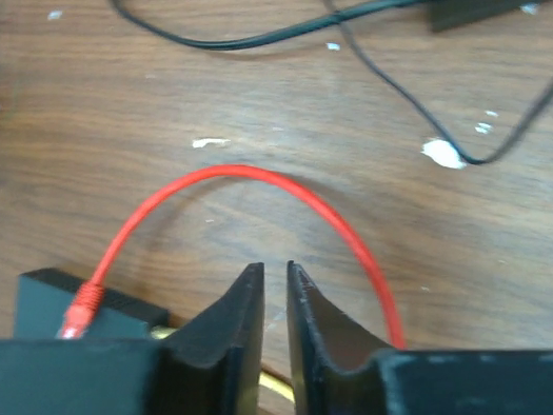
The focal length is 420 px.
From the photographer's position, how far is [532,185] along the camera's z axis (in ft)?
0.599

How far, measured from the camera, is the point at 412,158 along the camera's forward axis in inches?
7.86

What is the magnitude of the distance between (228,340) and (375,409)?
0.160 ft

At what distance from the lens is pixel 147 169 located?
0.828 feet

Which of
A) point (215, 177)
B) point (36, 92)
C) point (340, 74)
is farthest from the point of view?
point (36, 92)

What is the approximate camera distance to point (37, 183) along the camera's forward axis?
11.22 inches

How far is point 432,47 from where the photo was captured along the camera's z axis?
194 millimetres

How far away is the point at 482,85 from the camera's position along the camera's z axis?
0.615 ft

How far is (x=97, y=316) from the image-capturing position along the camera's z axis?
0.235m

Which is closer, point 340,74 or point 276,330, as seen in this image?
point 276,330

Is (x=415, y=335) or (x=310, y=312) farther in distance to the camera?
(x=415, y=335)

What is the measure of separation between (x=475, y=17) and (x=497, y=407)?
19.4 cm

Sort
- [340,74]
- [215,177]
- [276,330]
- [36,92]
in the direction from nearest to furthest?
[276,330]
[340,74]
[215,177]
[36,92]

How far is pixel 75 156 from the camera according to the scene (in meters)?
0.272

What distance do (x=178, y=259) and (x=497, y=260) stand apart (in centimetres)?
17.1

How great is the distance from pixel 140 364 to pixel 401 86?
0.195 meters

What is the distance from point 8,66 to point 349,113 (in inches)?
9.55

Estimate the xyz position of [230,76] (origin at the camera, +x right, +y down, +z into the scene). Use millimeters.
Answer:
(-26, -72, 231)

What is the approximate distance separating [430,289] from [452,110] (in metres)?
0.085

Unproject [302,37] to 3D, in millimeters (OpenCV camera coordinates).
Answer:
(14, -88, 215)

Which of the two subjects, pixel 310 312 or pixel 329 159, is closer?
pixel 310 312

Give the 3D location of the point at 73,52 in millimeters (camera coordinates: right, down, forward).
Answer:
(-131, -100, 268)

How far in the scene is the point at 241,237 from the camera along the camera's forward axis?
23.3 cm
